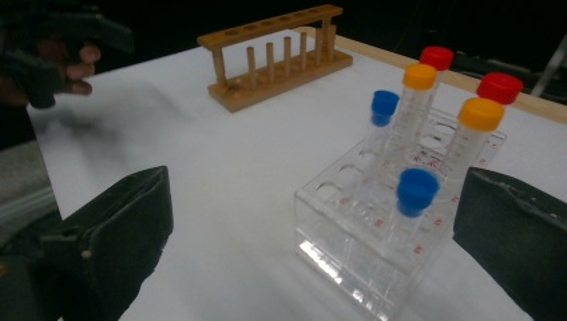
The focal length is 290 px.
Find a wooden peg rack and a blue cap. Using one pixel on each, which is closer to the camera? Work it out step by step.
Wooden peg rack: at (241, 90), depth ≈ 41.1 cm
Blue cap: at (417, 186), depth ≈ 12.5 cm
Comparison: 12.5 < 41.1
Closer: blue cap
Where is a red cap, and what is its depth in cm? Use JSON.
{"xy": [500, 86], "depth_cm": 16.9}
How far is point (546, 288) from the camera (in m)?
0.06
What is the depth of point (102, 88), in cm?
46.2
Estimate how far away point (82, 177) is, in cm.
30.6
